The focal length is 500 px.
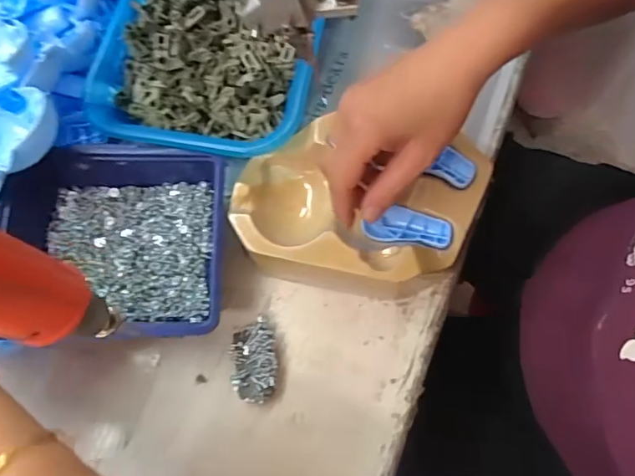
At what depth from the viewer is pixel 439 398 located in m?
0.734

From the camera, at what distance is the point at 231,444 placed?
0.378 m

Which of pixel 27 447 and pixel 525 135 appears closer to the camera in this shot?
pixel 27 447

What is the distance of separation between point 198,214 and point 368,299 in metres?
0.156

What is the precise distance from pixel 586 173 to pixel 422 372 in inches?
12.46

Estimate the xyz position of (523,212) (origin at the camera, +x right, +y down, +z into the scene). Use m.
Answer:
(0.233, -0.029, 0.563)

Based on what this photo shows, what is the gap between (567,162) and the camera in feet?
1.786

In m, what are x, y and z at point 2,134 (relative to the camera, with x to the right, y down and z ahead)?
(-0.236, -0.078, 0.375)

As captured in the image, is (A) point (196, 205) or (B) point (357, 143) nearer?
(B) point (357, 143)

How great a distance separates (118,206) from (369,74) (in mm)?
254

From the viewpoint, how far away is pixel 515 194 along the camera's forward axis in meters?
0.559

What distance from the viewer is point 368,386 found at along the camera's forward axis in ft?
1.249

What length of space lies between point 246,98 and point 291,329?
0.198 m

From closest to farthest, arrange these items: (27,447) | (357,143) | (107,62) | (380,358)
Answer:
(27,447)
(357,143)
(380,358)
(107,62)

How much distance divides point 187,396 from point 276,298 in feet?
0.333

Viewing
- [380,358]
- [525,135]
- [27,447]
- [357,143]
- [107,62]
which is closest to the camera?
[27,447]

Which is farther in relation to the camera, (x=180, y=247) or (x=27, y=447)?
(x=180, y=247)

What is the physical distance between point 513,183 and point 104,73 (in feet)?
1.430

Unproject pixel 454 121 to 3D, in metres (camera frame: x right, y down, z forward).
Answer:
(0.087, -0.073, 0.313)

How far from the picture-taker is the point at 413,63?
311 mm

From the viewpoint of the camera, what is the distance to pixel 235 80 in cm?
42.8

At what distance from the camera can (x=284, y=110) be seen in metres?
0.427

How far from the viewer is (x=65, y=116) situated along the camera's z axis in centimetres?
44.3
